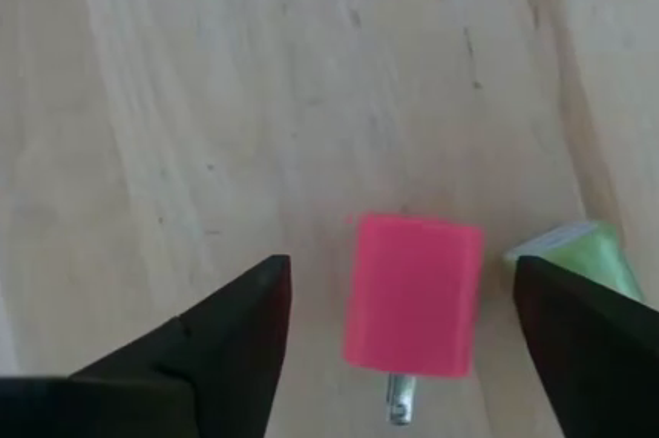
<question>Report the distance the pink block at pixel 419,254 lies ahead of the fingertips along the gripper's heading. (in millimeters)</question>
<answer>The pink block at pixel 419,254: 16 millimeters.</answer>
